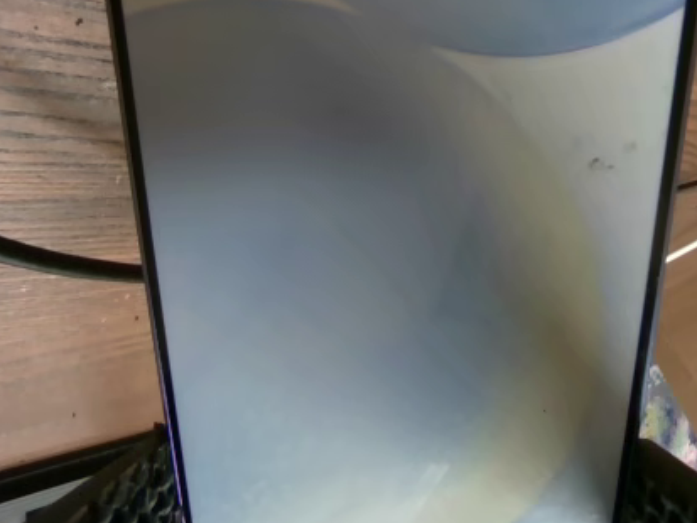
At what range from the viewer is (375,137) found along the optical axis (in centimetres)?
7.3

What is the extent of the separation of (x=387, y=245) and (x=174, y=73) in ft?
0.116

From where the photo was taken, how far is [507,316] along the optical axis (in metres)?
0.078

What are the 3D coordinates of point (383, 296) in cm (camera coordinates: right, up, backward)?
(0.5, -0.5, -7.9)

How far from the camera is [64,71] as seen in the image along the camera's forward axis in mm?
108

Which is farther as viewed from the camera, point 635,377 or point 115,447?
point 115,447

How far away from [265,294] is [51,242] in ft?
0.337

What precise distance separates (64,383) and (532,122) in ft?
0.834

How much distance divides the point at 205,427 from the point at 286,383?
0.015 m

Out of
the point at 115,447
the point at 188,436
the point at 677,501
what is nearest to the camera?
the point at 677,501

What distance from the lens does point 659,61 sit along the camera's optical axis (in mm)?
67

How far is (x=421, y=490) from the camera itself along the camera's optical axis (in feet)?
0.288

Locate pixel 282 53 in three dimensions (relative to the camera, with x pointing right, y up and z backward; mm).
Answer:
(-8, 26, -71)

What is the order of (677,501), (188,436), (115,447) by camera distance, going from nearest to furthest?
(677,501), (188,436), (115,447)

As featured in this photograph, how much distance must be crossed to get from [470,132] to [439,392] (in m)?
0.039

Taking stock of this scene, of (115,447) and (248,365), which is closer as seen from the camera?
(248,365)

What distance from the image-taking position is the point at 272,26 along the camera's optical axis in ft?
0.229

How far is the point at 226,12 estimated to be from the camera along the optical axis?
0.229 feet

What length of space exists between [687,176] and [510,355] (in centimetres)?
29.8

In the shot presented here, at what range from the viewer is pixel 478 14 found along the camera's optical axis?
2.67 inches

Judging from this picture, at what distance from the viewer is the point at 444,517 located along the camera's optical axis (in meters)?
0.089

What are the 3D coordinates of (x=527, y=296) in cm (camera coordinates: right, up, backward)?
(2.6, -0.5, -7.7)
